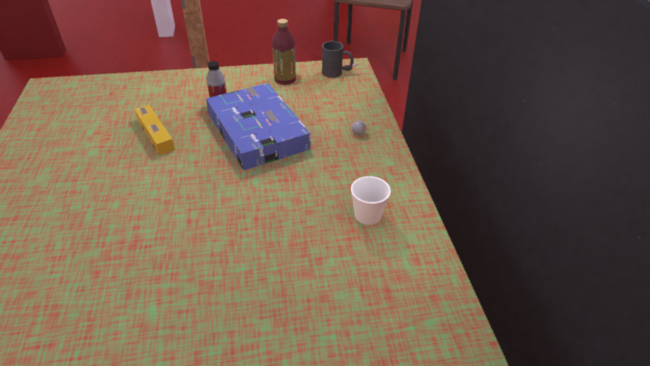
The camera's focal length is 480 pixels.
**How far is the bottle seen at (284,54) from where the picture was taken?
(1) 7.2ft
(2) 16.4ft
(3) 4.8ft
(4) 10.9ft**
3

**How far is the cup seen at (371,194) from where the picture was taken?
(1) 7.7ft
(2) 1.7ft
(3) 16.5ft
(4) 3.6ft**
4

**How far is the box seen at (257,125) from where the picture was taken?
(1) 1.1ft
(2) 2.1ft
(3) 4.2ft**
3

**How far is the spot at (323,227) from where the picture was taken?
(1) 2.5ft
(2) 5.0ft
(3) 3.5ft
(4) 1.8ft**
3

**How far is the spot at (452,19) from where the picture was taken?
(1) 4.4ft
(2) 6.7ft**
1

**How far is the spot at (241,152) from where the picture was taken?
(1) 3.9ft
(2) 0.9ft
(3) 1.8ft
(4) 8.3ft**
1

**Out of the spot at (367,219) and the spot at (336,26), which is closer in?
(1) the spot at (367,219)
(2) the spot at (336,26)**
1

